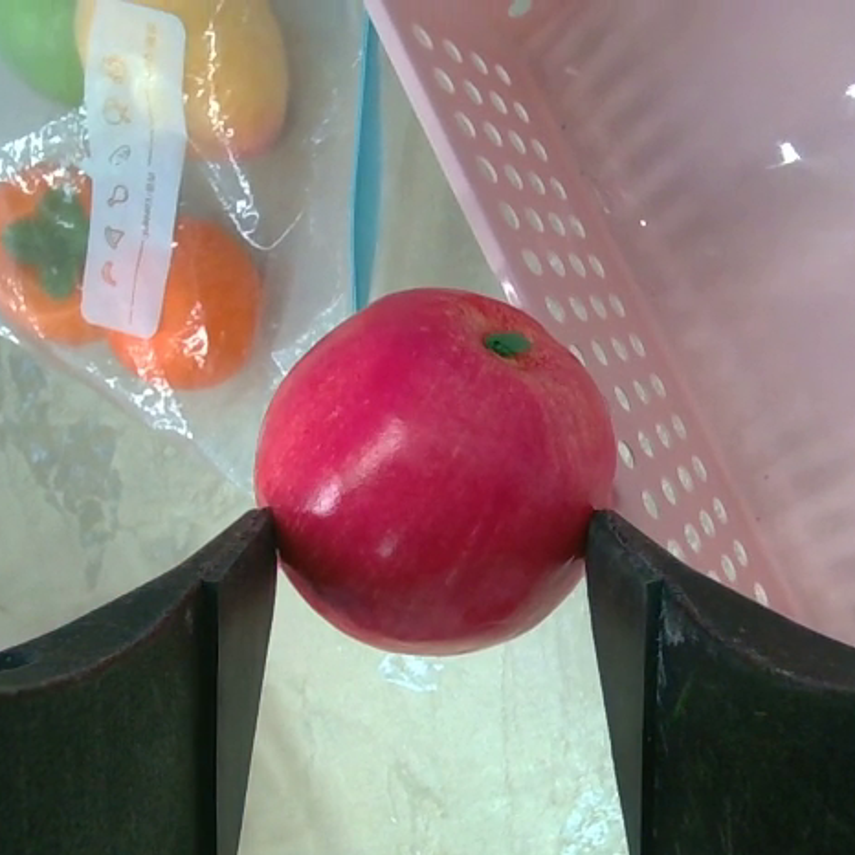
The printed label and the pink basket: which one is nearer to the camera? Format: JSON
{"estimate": "pink basket"}

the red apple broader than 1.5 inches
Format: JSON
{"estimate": true}

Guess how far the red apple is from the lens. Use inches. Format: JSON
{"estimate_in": 4.9}

